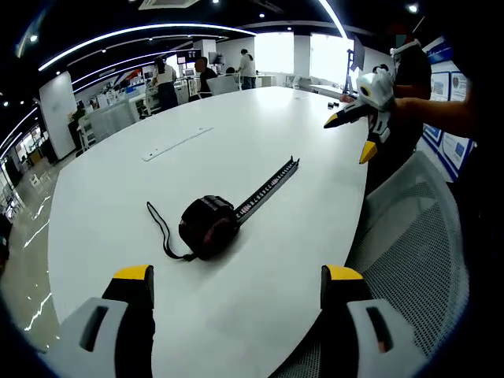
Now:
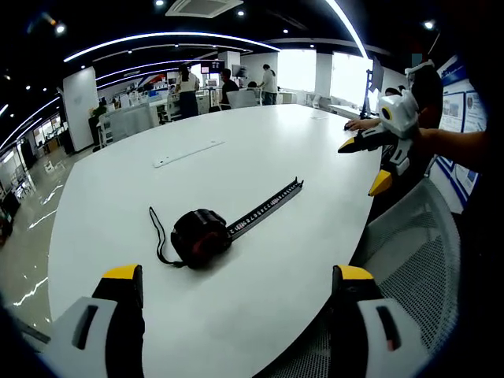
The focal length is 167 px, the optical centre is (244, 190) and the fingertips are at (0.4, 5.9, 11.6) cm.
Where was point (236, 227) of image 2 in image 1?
[241, 211]
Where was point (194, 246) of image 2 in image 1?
[205, 235]
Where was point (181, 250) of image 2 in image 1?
[191, 242]
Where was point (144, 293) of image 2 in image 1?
[155, 293]
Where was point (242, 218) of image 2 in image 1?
[245, 201]
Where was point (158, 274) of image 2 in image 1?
[169, 270]
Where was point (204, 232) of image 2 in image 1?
[215, 218]
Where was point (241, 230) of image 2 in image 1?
[247, 213]
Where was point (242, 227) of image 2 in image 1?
[248, 210]
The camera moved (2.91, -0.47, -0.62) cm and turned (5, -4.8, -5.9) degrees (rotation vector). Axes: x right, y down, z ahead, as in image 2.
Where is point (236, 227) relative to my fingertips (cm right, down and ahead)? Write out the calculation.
Same point in image 1: (241, 211)
Lens distortion: small
With the camera's turn undone = (241, 211) rotated by (-5, 4.8, 5.9) degrees = (252, 226)
Parallax in x = 252 - 236 = 16 px
Pixels from centre = 252 - 244 = 8 px
Depth = (focal length * move right - pixels from centre * move ahead) / parallax = (167 * 2.91 - 8 * (-0.62)) / 16 = (485.97 - (-4.96)) / 16 = 490.93 / 16 = 30.7 cm
Right of the camera ≈ -1.4 cm
Down from the camera ≈ 7.0 cm
Offset = (right, down, depth) - fingertips = (-1.4, 7.0, 30.7) - (0.4, 5.9, 11.6) = (-1.8, 1.1, 19.1) cm
Would the fingertips close on that exact spot? no
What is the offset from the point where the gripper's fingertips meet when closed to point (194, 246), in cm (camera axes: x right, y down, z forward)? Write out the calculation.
Same point in image 1: (205, 235)
Lens distortion: too large to triangulate
Estimated depth ≈ 20.9 cm
Right of the camera ≈ -6.8 cm
Down from the camera ≈ 7.6 cm
Offset = (right, down, depth) - fingertips = (-6.8, 7.6, 20.9) - (0.4, 5.9, 11.6) = (-7.2, 1.7, 9.3) cm
Would the fingertips close on that exact spot? no
